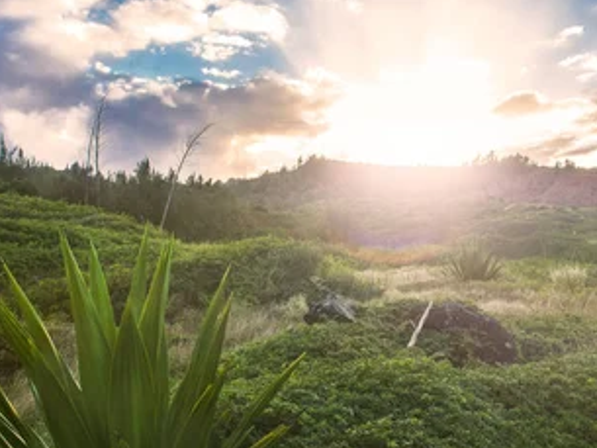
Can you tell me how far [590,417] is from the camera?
6410 mm

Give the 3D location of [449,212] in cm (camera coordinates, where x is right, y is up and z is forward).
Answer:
(1290, 101, 5543)

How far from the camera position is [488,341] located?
937 centimetres

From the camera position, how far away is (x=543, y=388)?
6999 millimetres

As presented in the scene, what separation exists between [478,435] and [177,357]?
192 inches

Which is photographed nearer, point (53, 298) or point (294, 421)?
point (294, 421)

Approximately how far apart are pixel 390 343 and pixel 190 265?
8.21 metres

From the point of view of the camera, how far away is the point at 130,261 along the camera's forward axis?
1694cm

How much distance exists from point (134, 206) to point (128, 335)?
30550 mm

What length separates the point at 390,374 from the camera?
6.51 m

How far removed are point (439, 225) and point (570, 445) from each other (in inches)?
1693

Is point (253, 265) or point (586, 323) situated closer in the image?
point (586, 323)

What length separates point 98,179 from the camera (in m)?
38.6

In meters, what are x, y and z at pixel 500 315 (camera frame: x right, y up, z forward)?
(3.86, -1.75, 12.12)

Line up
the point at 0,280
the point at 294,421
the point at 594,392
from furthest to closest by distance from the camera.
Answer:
1. the point at 0,280
2. the point at 594,392
3. the point at 294,421

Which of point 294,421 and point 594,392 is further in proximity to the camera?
point 594,392

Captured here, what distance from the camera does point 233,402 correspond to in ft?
19.4

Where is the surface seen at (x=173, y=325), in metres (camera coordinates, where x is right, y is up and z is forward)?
(-2.16, -1.82, 11.96)

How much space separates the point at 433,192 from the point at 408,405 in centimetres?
7182

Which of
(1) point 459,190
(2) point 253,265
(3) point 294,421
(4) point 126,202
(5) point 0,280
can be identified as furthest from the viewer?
(1) point 459,190

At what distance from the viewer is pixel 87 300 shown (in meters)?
3.71

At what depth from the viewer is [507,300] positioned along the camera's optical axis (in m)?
15.0

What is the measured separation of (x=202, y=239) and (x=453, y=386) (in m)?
22.9
